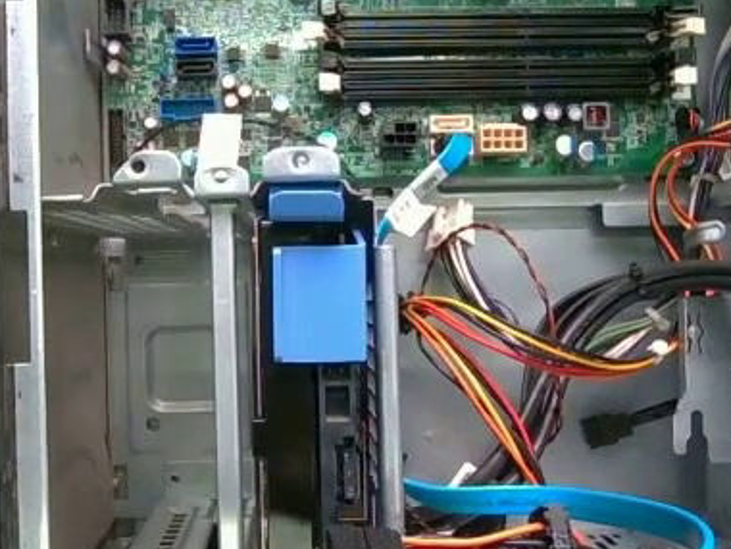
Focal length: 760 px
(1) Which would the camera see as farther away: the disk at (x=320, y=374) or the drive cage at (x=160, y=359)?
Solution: It's the drive cage.
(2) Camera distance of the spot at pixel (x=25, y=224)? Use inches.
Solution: 6.2 in from the camera.
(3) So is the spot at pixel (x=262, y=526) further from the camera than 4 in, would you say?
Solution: Yes
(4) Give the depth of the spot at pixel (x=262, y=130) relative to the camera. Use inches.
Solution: It's about 12.2 in away.
